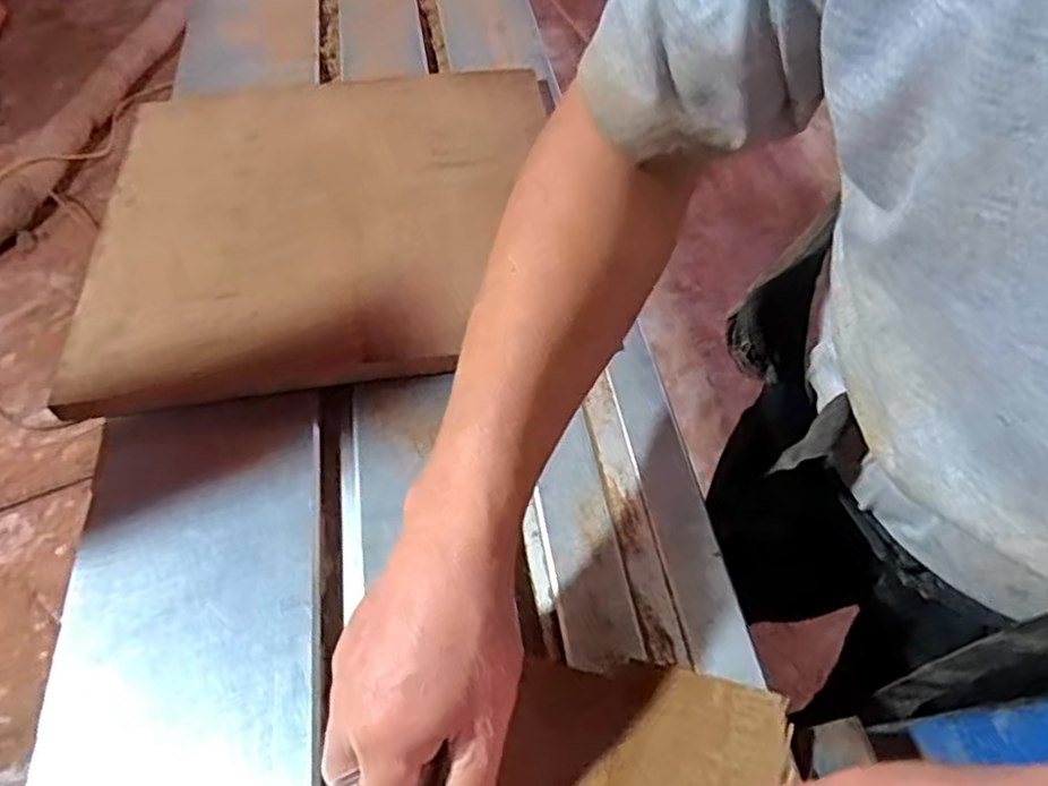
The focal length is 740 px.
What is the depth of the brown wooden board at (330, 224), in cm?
59.2
